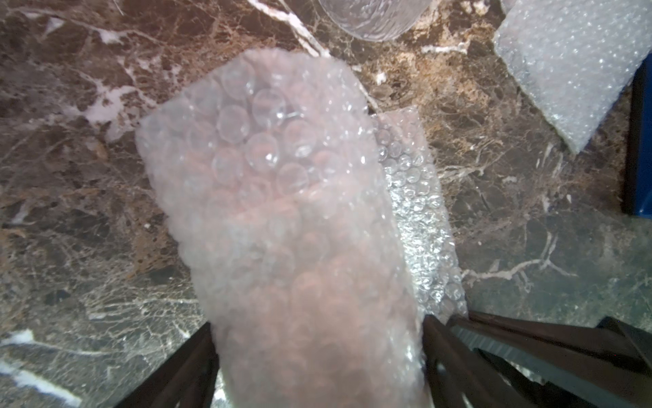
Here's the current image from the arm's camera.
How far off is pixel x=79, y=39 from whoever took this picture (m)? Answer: Roughly 0.117 m from the viewpoint.
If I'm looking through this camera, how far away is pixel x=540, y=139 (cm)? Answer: It's 20.0 cm away.
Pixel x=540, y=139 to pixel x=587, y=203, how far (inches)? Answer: Close to 3.3 in.
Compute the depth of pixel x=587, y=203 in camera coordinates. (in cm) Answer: Estimated at 21.7 cm.
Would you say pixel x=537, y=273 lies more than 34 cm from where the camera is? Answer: no
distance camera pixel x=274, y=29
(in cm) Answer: 14.2 cm or so.
